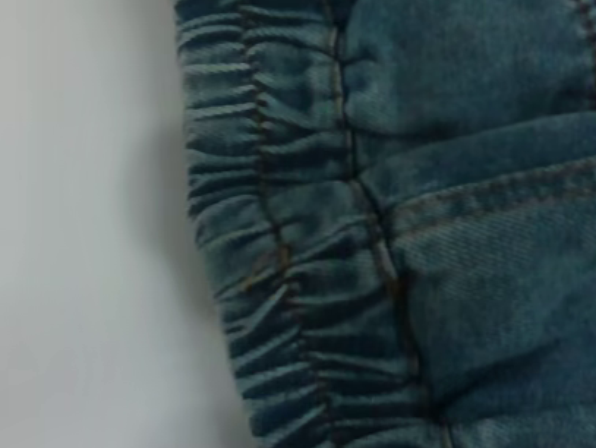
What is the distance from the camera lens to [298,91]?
234 mm

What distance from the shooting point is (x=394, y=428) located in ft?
0.665

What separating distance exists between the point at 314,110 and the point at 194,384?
7.6 cm

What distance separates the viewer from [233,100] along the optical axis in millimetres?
232

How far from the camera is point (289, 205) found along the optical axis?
8.58 inches

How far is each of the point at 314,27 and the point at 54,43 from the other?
7.1 cm

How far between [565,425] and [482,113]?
0.077 meters

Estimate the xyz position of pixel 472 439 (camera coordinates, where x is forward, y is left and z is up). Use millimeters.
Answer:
(200, -38, -48)

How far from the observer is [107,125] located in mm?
238

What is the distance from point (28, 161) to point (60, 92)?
0.022 meters

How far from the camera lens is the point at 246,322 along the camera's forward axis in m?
0.208

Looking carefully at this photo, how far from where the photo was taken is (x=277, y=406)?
0.665ft

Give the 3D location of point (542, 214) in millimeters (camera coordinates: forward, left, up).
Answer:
(206, -55, 2)

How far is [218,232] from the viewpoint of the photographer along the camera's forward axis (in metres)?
0.216

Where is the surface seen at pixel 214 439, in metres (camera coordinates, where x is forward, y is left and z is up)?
(0.210, 0.020, -0.052)

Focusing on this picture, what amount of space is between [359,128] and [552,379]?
77mm

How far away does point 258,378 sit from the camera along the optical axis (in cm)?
20.5
